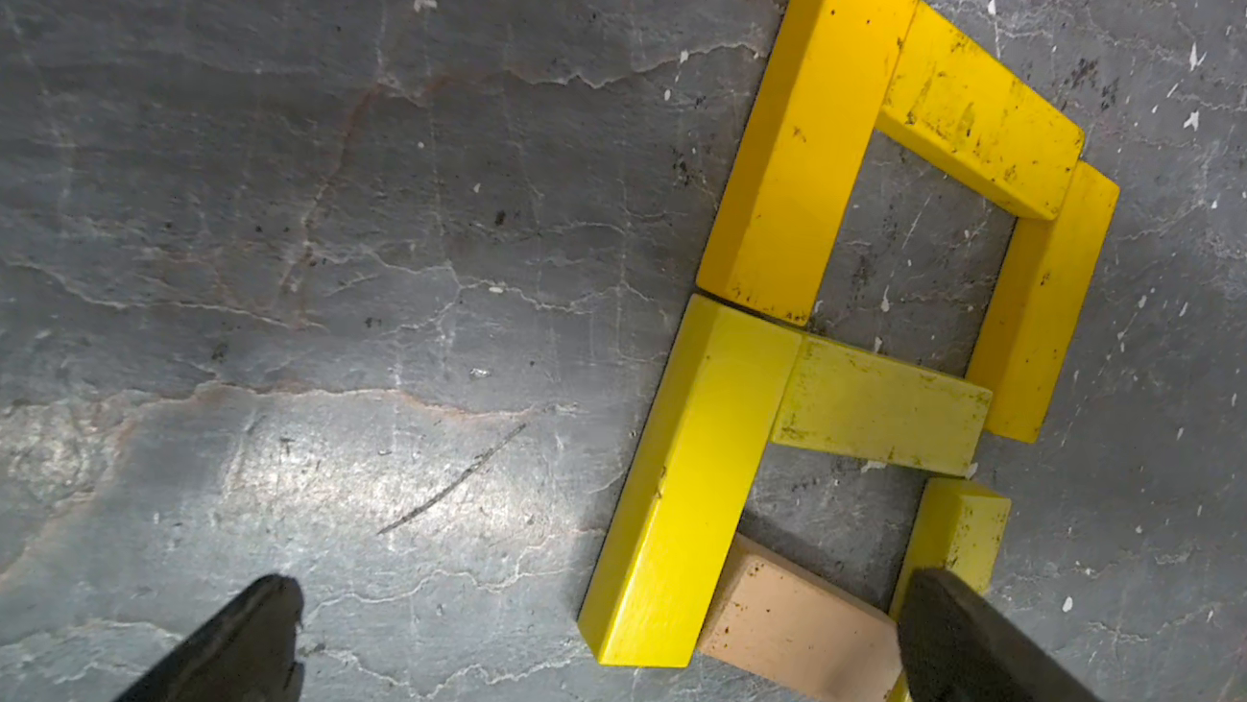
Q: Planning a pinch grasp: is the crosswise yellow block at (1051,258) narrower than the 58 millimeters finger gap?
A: yes
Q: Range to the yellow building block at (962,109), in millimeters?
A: 184 millimeters
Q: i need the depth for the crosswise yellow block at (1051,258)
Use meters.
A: 0.216 meters
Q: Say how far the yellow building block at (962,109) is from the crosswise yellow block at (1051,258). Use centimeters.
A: 7.0 centimeters
